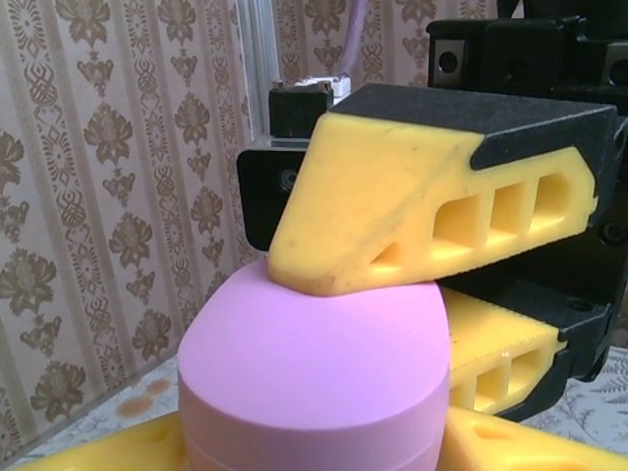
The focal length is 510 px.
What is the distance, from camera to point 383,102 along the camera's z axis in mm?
106

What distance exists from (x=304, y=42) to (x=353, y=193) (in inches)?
29.18

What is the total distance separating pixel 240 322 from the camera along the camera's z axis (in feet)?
0.249

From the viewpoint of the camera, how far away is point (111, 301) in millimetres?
630

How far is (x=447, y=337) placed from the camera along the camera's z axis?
7.4 cm

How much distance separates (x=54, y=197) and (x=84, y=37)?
0.602ft

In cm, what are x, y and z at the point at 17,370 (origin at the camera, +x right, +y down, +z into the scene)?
(-31.8, 14.4, 53.5)

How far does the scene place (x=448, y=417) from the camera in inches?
3.14

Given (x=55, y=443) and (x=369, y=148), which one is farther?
(x=55, y=443)

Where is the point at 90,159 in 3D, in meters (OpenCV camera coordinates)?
(-0.260, -0.089, 0.590)

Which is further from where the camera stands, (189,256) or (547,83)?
(189,256)

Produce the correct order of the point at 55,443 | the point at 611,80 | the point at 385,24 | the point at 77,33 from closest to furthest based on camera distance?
the point at 611,80 < the point at 55,443 < the point at 77,33 < the point at 385,24

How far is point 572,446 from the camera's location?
0.071 m

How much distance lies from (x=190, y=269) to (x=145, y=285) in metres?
0.084

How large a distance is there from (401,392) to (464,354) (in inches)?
1.92

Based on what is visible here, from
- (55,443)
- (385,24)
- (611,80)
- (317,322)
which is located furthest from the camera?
(385,24)

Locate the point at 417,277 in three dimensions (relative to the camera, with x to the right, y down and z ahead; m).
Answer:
(0.018, 0.007, 0.087)

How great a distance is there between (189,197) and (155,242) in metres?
0.086

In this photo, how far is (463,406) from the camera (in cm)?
10.6

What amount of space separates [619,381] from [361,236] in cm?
58.0

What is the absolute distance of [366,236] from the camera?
82 mm

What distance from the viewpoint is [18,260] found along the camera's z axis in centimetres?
52.8
